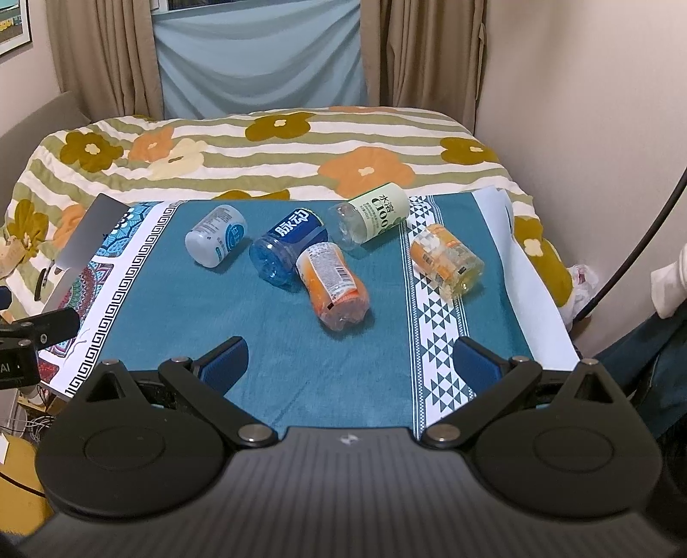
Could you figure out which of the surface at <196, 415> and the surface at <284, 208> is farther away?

surface at <284, 208>

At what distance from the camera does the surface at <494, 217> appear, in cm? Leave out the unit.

45.7

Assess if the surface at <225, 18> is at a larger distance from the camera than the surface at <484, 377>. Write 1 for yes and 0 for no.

1

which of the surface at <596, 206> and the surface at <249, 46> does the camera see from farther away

surface at <249, 46>

